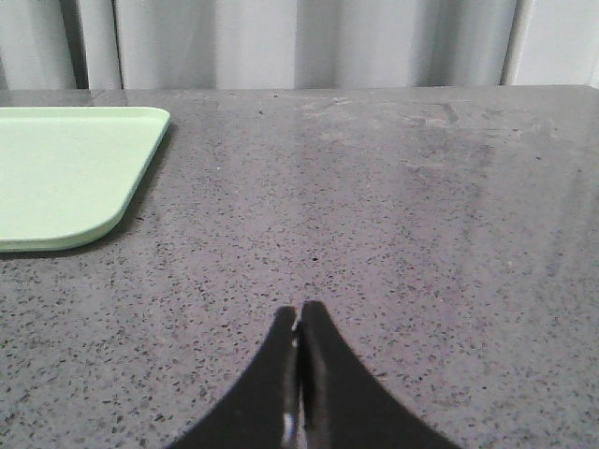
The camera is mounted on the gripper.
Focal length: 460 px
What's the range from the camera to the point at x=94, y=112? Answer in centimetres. Depth: 48.7 cm.
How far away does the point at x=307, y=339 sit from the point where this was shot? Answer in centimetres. It's about 9.3 cm away.
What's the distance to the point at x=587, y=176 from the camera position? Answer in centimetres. It's roughly 38.4 cm from the lens.
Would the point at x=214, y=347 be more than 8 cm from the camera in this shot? Yes.
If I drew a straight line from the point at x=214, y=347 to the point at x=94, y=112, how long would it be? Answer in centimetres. About 36.8 cm, straight-line.
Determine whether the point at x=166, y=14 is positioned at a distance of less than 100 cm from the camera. Yes.
